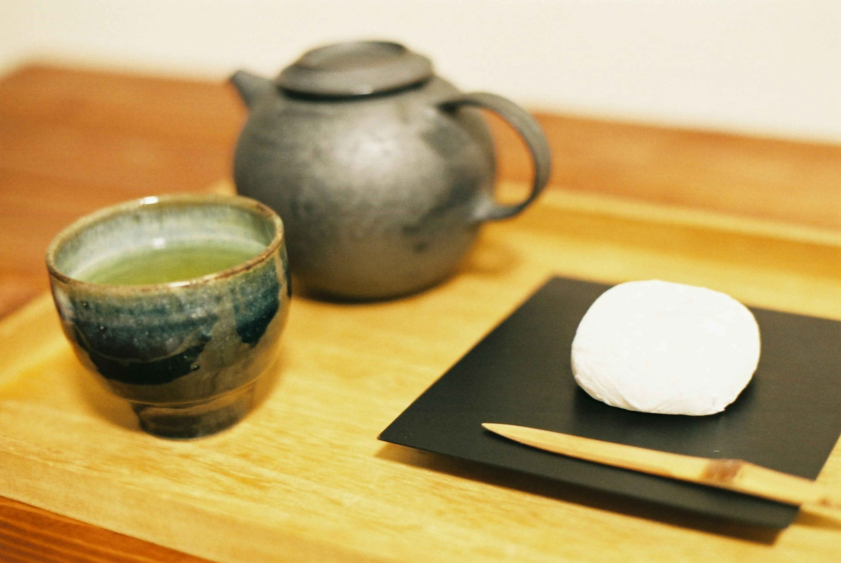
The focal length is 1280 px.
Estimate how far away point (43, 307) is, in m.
0.614
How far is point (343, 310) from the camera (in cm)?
63.1
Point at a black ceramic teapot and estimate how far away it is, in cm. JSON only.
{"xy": [375, 167], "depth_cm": 58.2}
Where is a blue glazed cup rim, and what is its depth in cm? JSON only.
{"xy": [166, 202], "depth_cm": 55.8}
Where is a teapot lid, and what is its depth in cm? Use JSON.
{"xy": [355, 70], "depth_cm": 58.8}
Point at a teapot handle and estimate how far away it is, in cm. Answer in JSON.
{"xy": [524, 132], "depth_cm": 58.6}
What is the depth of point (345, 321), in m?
0.621
